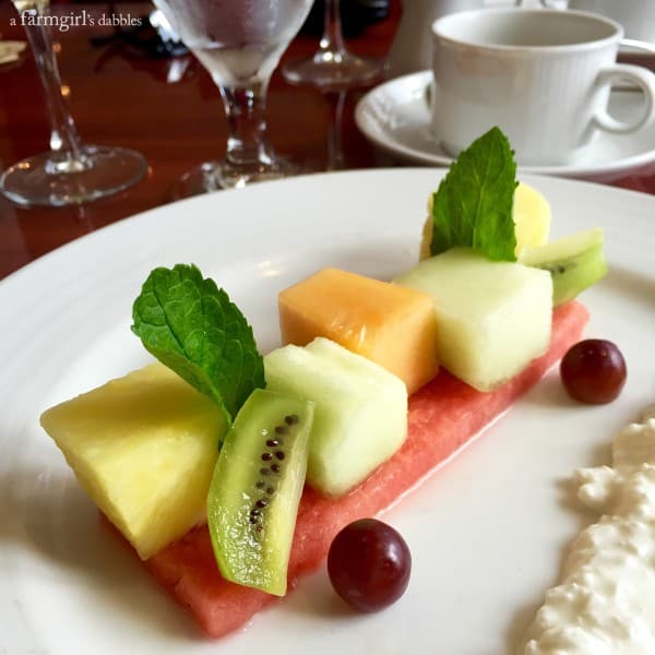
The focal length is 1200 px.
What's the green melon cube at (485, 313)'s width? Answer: around 0.038m
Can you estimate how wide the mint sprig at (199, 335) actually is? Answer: around 0.024m
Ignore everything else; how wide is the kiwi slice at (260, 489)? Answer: around 0.022m
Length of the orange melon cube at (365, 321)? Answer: around 0.047m
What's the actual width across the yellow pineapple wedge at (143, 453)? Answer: around 0.041m
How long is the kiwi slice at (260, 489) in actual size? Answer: around 0.048m
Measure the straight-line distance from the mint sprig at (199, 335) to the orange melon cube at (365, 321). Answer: around 0.052m
